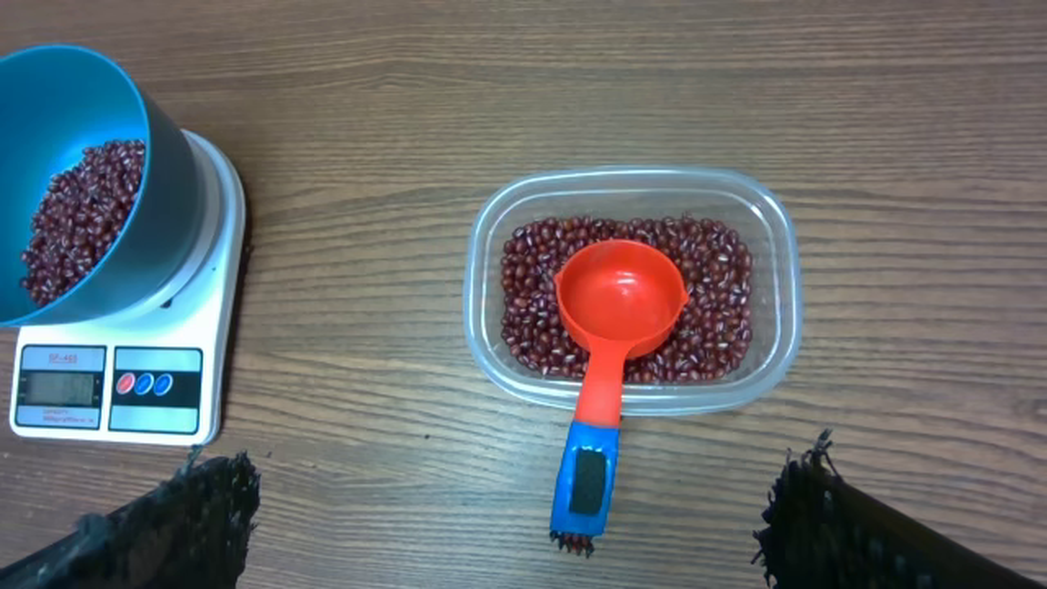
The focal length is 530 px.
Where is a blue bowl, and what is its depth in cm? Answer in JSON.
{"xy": [74, 105], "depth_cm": 34.7}
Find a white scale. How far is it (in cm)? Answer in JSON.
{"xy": [118, 373], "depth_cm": 35.4}
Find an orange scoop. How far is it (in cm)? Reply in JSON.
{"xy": [619, 280], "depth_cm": 29.7}
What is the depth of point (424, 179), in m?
0.373
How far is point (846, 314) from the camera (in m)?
0.308
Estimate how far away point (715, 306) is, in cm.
29.0
